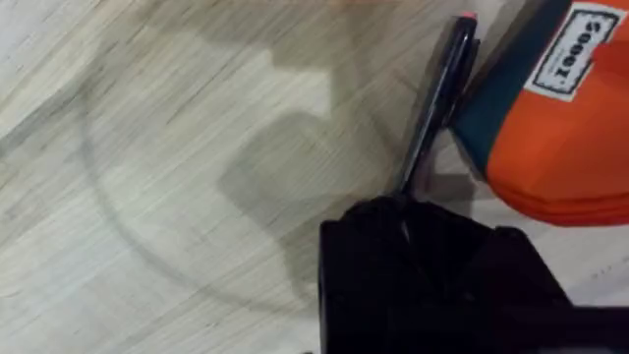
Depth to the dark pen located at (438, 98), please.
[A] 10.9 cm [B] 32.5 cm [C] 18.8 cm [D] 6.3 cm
[C]
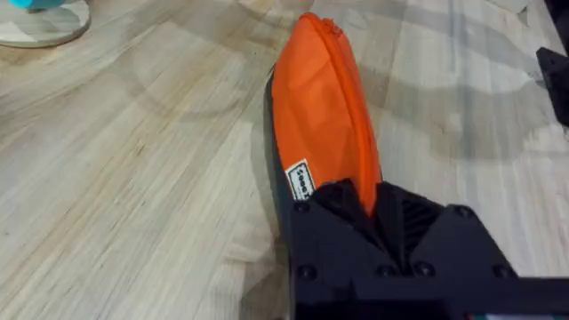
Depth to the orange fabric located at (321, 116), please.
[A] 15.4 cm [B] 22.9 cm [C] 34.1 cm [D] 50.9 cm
[B]
